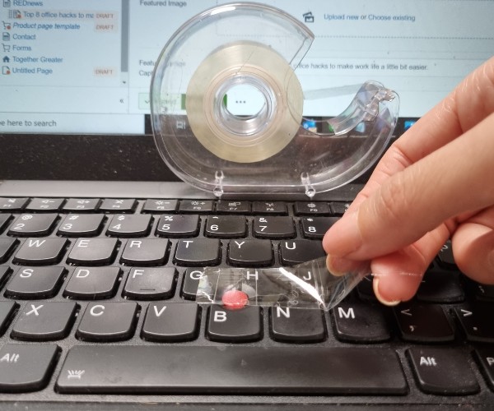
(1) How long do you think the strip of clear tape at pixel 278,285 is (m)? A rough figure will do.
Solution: 0.07
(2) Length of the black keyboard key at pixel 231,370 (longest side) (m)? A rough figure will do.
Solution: 0.09
